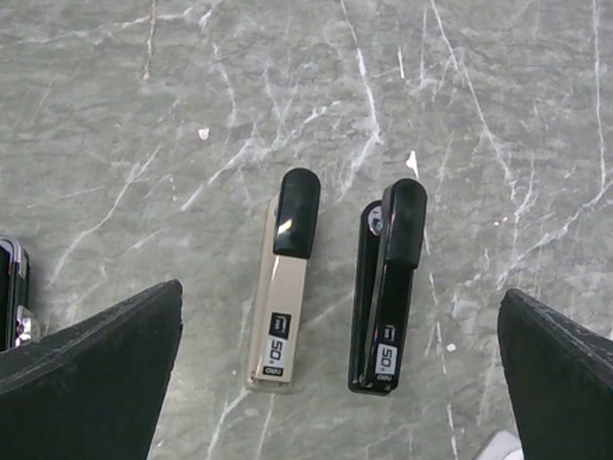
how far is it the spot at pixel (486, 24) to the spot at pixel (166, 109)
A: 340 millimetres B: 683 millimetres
A

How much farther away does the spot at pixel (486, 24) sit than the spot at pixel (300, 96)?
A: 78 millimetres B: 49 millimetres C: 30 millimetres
A

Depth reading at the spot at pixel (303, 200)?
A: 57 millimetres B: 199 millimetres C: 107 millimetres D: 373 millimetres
D

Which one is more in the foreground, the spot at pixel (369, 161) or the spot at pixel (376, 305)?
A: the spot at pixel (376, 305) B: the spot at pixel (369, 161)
A

